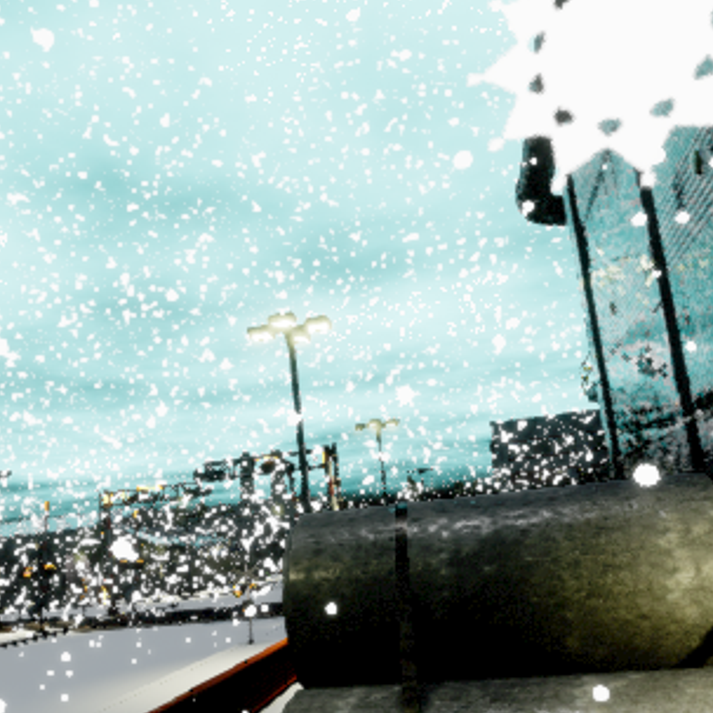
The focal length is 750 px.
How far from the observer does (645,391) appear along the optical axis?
19.1 metres

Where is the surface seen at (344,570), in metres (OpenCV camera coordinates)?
(-0.15, 2.21, 7.55)

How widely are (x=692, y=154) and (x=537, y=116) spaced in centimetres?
1392

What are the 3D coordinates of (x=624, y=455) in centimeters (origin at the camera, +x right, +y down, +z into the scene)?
(721, 280, 2121)

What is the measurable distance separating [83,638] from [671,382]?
3351 centimetres

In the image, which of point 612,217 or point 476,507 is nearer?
point 476,507

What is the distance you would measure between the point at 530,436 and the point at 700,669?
76528 millimetres

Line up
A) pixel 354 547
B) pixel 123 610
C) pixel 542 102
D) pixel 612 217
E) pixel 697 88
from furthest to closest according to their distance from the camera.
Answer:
pixel 123 610 → pixel 612 217 → pixel 354 547 → pixel 542 102 → pixel 697 88

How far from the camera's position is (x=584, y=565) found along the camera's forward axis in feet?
23.6

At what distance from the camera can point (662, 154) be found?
301 inches

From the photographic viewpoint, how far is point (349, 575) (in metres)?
7.51

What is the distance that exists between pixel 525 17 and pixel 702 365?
15476mm

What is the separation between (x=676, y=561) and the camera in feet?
23.3

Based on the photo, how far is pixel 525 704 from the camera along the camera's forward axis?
6462 millimetres

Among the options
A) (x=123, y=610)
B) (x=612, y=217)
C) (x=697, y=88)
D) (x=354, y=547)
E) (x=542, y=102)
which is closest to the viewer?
(x=697, y=88)

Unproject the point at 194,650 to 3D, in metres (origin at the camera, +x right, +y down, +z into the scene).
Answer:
(-6.52, 11.75, 28.57)

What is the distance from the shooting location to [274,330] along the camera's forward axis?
2267cm

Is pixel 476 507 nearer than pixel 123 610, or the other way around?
pixel 476 507

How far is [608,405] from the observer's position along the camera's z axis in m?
23.5

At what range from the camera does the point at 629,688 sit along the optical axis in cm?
650

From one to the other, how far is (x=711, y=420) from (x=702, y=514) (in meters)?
7.83

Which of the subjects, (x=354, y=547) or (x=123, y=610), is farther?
(x=123, y=610)

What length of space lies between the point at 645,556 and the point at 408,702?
8.52 ft
